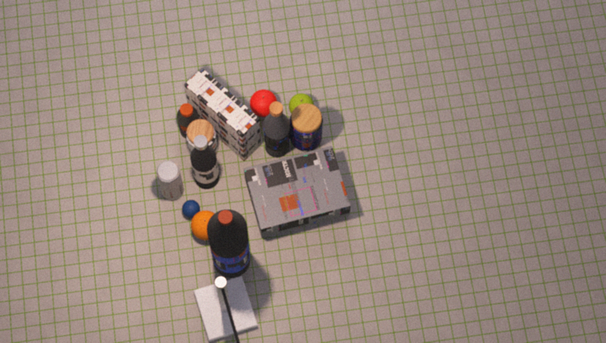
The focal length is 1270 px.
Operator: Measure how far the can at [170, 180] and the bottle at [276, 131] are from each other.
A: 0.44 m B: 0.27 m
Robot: B
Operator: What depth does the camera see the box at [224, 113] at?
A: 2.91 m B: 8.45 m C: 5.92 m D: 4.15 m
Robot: A
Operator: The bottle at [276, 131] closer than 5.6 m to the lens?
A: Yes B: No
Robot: A
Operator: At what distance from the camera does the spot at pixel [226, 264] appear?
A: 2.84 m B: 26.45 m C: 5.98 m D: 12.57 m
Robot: A
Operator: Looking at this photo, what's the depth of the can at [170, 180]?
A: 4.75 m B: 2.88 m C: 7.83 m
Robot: B
